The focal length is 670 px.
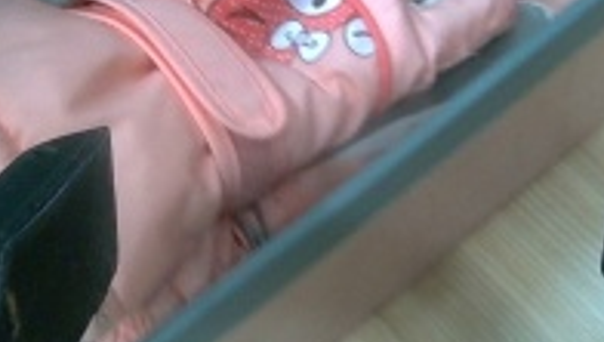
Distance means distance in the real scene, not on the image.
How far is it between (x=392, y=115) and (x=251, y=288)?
71 millimetres

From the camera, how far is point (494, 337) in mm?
216

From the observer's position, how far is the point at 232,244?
0.561ft

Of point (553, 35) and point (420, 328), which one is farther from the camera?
point (420, 328)

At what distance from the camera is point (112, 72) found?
141mm

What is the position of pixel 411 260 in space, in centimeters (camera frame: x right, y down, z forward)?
(3.5, 2.8, 21.6)

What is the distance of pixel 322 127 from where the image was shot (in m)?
0.176

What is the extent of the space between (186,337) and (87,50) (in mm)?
66

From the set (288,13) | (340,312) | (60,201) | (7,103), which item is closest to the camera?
(60,201)

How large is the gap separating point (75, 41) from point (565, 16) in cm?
11.5

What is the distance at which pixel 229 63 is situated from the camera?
0.159 meters

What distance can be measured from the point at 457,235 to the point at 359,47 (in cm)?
8.2

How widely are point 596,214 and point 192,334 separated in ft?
0.482

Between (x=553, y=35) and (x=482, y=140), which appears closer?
(x=553, y=35)

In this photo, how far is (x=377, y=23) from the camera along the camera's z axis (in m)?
0.182

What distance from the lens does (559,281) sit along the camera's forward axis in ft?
0.719

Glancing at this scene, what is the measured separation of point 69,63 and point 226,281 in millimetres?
58

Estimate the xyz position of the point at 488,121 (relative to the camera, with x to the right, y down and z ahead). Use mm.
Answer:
(47, -12, 168)

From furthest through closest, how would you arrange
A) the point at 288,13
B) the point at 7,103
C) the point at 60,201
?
the point at 288,13 > the point at 7,103 > the point at 60,201

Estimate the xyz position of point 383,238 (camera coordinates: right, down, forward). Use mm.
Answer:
(23, 19, 190)

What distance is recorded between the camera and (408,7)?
0.189 meters

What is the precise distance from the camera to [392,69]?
184 mm
